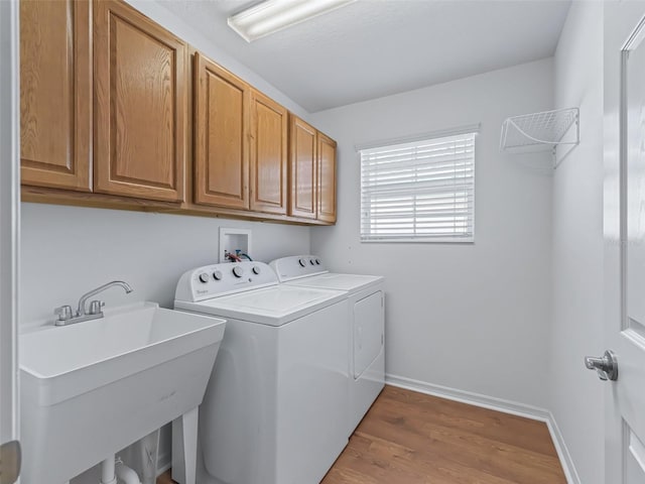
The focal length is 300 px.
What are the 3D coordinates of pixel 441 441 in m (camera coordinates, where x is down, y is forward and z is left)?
(1.26, 1.90, -0.76)

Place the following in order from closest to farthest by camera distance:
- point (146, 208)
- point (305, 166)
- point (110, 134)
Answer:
point (110, 134) < point (146, 208) < point (305, 166)

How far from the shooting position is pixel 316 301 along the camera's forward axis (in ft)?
5.12

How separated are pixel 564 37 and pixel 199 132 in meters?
2.16

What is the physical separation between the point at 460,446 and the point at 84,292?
2.23m

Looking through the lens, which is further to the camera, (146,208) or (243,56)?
(243,56)

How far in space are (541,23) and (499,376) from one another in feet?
7.69

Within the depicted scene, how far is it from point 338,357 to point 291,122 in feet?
5.29

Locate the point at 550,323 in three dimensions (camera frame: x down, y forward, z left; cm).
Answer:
(56, 209, -159)

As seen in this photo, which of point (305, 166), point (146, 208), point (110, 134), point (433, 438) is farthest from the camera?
point (305, 166)

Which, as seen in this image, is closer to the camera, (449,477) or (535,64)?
(449,477)

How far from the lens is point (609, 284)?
29.0 inches

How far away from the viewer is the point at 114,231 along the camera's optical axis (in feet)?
4.76

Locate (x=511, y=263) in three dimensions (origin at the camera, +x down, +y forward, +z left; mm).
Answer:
(160, 2219, -1397)

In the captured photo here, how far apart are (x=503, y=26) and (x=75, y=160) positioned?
231 cm

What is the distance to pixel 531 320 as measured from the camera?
2.16m

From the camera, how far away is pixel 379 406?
229 centimetres

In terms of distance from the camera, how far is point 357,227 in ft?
9.14

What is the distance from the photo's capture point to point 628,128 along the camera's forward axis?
64 cm

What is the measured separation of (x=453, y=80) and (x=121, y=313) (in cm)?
274

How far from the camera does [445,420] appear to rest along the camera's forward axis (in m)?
2.11

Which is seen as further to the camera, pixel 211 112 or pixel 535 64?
pixel 535 64

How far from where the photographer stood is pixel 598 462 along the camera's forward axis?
1.23m
